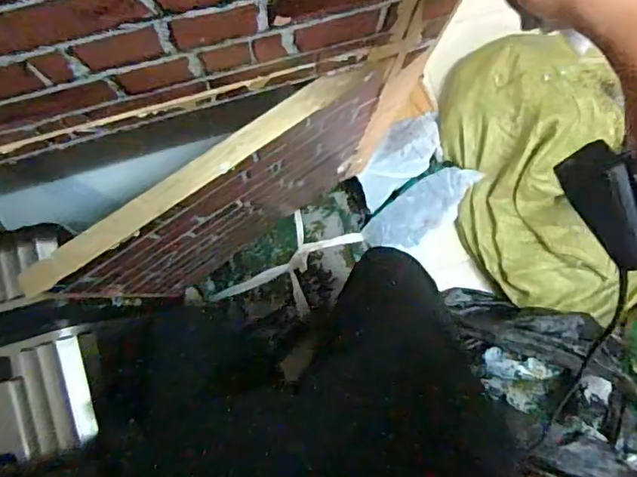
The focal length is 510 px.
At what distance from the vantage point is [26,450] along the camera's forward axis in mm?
584

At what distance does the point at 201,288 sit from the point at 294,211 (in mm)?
246

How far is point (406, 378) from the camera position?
73.4 cm

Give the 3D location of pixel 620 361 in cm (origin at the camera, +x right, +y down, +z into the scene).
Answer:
(61.3, 25.1, 103.3)

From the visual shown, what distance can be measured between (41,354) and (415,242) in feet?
2.717

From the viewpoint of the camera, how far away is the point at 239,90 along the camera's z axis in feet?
1.534

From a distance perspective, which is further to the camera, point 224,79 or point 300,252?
point 300,252

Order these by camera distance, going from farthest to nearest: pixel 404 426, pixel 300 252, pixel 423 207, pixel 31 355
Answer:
pixel 423 207 → pixel 300 252 → pixel 404 426 → pixel 31 355

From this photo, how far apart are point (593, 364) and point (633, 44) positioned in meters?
0.961

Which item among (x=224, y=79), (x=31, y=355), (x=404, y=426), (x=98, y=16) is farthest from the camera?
(x=404, y=426)

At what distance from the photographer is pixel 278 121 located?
492 millimetres

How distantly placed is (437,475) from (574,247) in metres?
0.679

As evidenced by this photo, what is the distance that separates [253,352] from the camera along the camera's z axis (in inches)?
40.87

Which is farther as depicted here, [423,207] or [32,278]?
[423,207]

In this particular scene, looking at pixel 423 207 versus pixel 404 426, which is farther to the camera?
pixel 423 207

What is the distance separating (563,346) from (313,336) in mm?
518

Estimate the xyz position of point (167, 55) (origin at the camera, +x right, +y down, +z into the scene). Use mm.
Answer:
(-111, -135, 376)

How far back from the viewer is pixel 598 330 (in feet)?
3.513

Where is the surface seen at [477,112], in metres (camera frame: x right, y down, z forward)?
(0.368, -0.291, 1.176)

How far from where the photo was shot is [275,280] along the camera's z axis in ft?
3.432

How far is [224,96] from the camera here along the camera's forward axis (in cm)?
46.9

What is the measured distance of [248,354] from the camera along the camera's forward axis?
103.5 centimetres

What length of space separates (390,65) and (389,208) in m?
0.636
